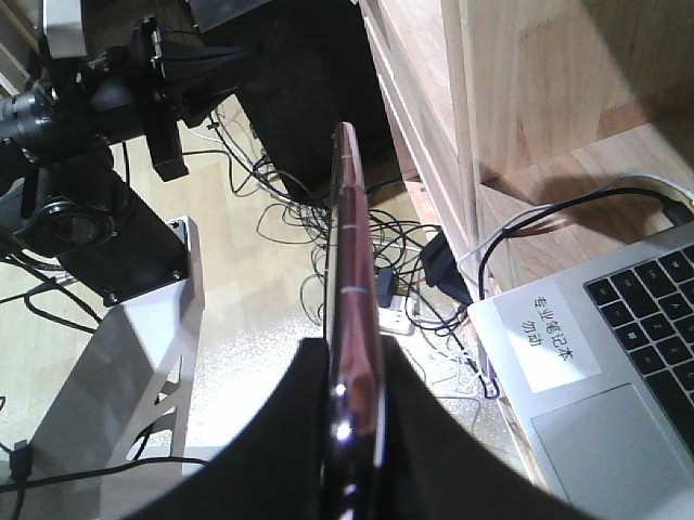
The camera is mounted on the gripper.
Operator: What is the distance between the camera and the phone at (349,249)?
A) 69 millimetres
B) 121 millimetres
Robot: B)
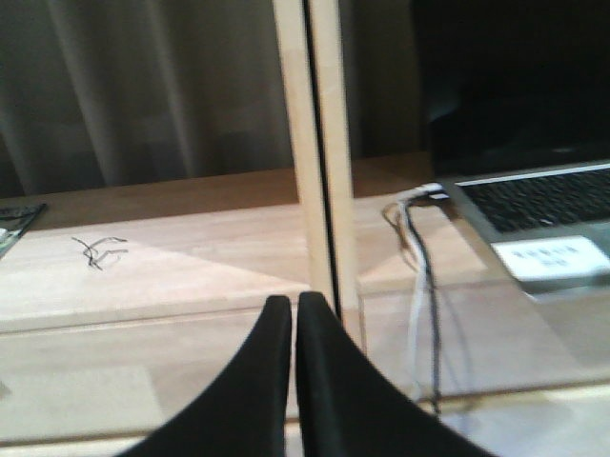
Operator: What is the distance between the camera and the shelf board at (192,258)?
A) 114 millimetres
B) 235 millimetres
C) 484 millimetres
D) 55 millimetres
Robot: C)
